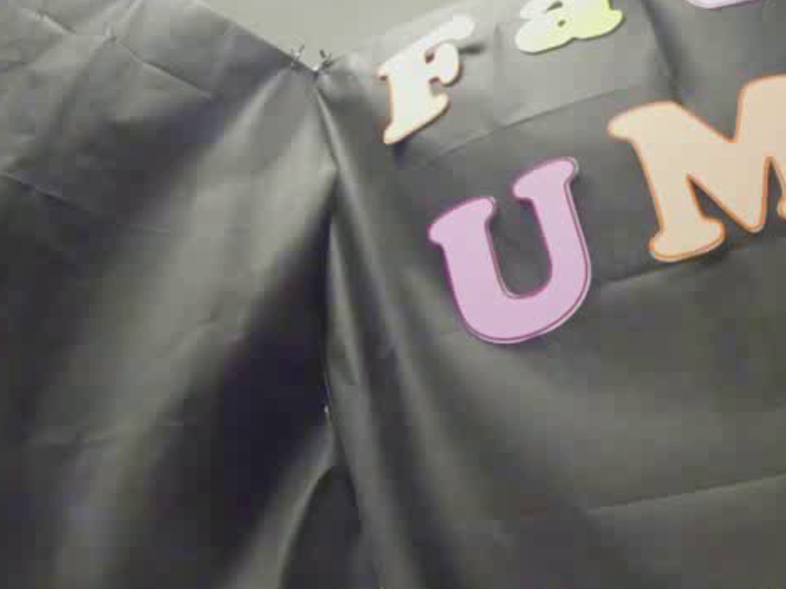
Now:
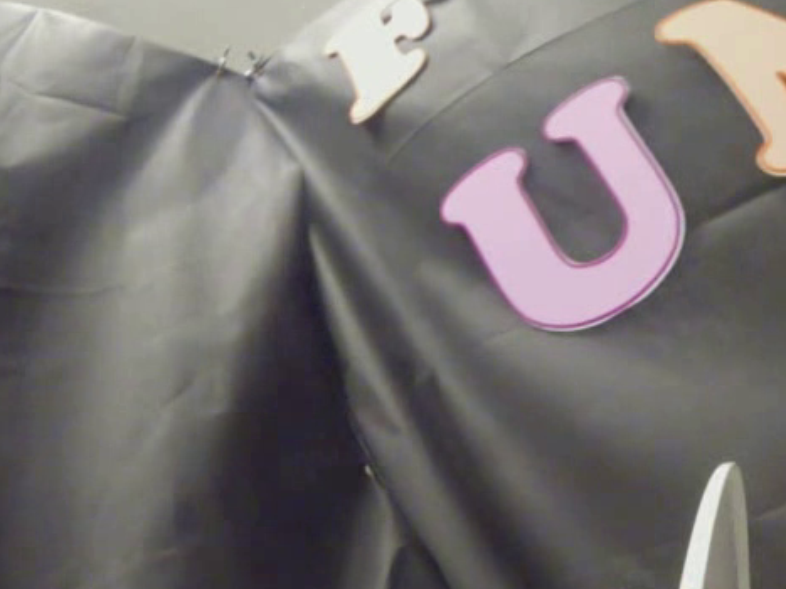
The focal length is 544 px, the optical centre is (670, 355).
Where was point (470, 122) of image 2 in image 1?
[466, 166]
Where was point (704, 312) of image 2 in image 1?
[591, 349]
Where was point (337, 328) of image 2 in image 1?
[335, 305]
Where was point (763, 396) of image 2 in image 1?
[604, 415]
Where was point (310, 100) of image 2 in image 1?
[357, 109]
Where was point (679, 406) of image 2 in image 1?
[548, 411]
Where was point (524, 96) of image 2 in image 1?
[508, 155]
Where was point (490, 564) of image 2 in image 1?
[391, 499]
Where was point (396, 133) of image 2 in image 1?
[412, 160]
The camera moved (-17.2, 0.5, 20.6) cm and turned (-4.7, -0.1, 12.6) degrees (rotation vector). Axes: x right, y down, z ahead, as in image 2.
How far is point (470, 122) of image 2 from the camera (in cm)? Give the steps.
Match in image 1: (466, 166)
Lens distortion: too large to triangulate
Estimated depth: about 71.3 cm
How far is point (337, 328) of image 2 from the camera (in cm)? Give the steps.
Match in image 1: (335, 305)
Lens distortion: too large to triangulate
Estimated depth: about 68.7 cm
